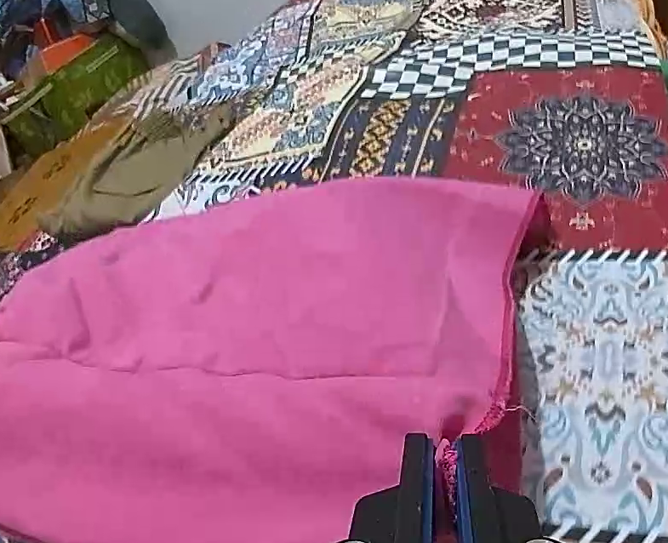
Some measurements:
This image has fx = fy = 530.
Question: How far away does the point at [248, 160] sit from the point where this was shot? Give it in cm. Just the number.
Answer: 43.5

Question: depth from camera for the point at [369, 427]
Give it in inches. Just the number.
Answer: 5.4

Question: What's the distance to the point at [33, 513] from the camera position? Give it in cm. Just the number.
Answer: 17.4

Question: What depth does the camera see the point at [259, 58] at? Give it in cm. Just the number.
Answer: 74.9

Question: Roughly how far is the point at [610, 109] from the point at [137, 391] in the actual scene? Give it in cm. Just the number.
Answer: 34.7

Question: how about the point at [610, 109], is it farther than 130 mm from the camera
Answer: Yes.

